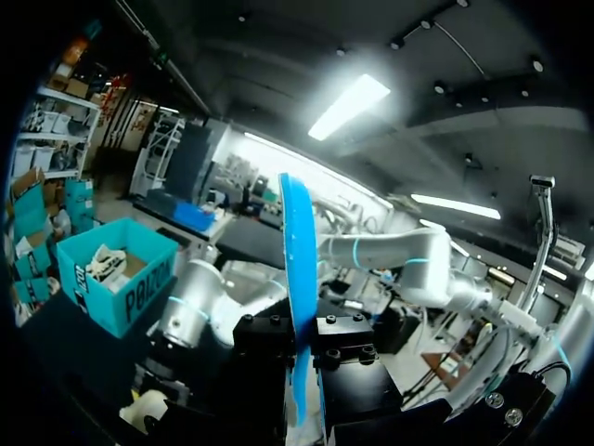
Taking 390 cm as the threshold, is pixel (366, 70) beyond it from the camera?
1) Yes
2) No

2)

